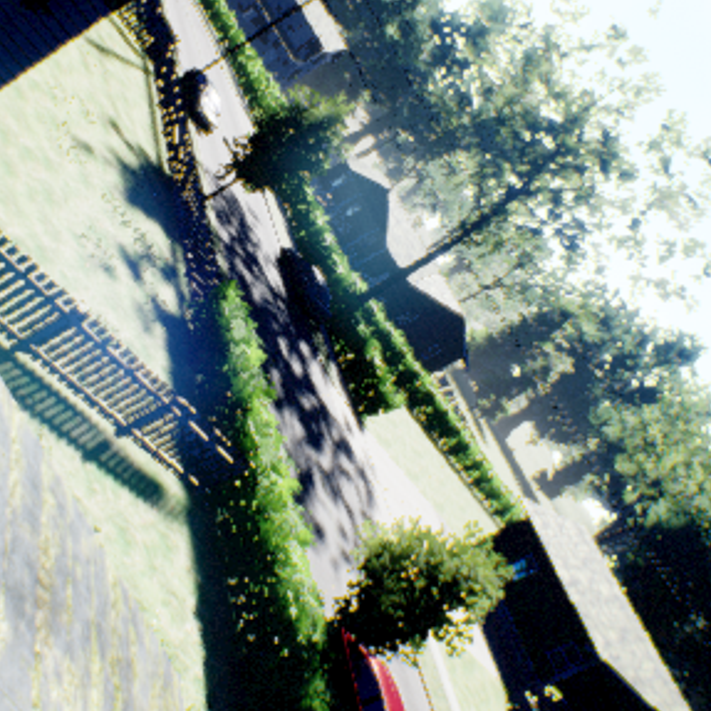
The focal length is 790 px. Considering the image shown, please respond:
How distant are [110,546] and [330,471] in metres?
16.8

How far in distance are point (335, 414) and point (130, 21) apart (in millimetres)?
22393

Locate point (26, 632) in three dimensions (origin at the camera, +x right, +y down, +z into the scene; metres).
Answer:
(-1.35, 1.11, 3.24)

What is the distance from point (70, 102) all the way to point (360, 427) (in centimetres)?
2213

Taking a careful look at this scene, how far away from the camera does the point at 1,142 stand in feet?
57.7

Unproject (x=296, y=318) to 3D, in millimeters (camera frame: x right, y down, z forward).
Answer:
(-3080, -1992, 39019)

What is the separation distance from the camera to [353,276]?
50541mm

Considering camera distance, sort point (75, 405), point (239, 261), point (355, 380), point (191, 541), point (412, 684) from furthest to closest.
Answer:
1. point (355, 380)
2. point (239, 261)
3. point (412, 684)
4. point (191, 541)
5. point (75, 405)

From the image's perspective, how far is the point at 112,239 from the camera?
70.1 ft

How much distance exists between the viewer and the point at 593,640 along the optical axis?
140 feet

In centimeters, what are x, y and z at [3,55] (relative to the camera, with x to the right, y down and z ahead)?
(-680, -579, 1401)

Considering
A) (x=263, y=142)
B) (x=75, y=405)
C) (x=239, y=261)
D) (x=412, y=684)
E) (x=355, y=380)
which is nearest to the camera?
(x=75, y=405)

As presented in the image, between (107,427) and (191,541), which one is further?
(191,541)

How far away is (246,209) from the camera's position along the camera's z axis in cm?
4123

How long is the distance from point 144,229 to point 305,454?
9.94 metres

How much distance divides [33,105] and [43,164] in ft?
8.39

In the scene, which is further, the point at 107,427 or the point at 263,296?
the point at 263,296

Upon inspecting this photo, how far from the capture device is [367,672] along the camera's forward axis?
19.4 m

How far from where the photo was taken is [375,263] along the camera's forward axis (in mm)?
66364

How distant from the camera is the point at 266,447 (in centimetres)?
1979

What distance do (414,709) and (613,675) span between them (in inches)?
601

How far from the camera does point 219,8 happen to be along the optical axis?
68.4 meters

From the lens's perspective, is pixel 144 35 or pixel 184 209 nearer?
pixel 184 209
